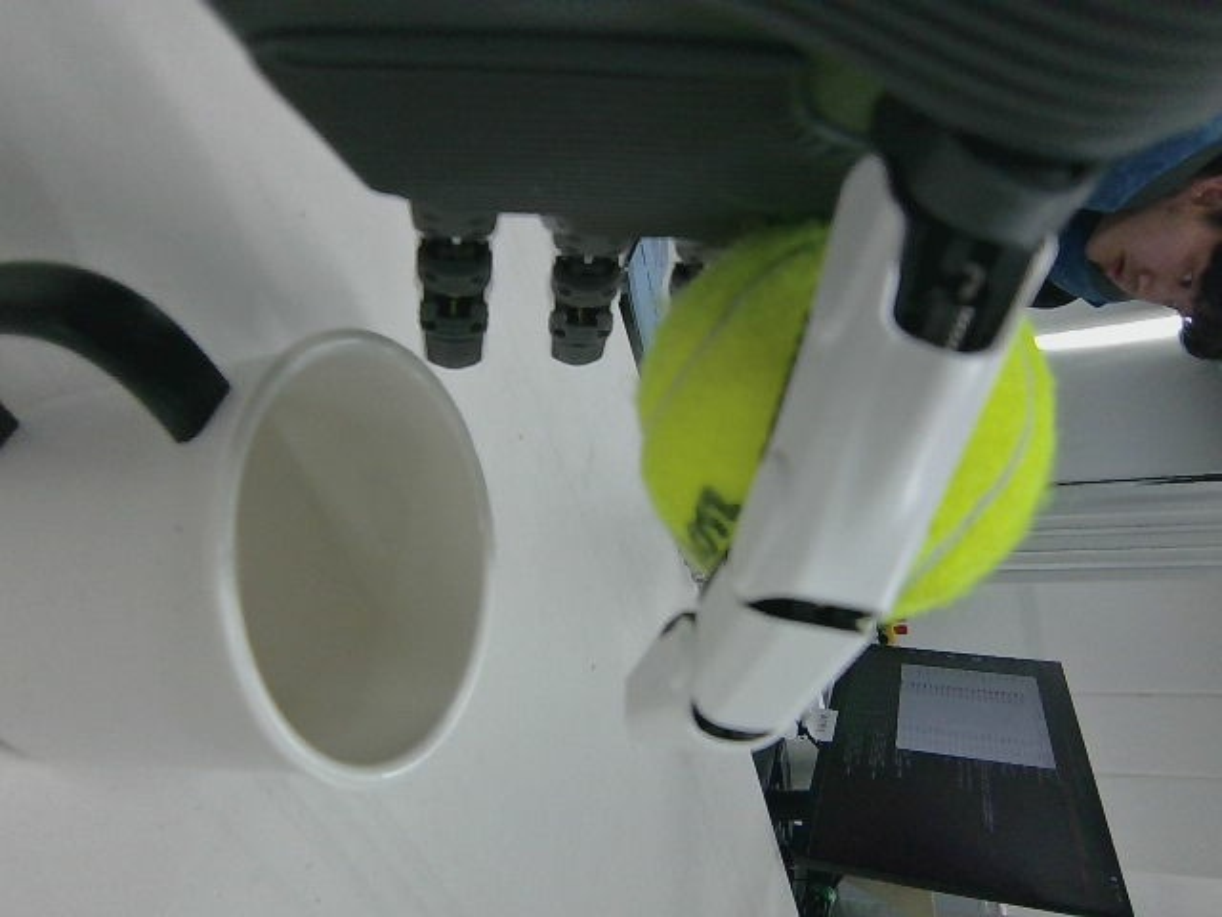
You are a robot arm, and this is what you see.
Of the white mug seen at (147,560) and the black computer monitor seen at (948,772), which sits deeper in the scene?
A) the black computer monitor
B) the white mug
A) the black computer monitor

